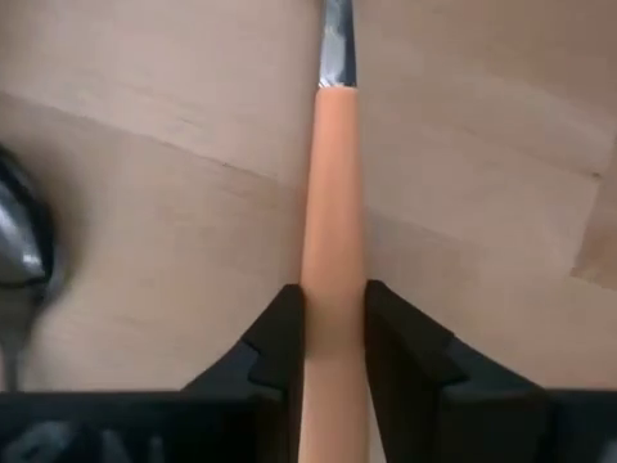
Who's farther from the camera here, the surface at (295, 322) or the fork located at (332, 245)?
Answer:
the fork located at (332, 245)
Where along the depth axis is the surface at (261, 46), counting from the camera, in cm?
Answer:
10.7 cm
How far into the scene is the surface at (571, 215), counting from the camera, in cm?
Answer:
11.8 cm
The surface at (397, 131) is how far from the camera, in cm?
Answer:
11.2 cm
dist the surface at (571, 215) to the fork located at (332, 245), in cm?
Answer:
7.1 cm
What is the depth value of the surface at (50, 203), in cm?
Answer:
10.4 cm
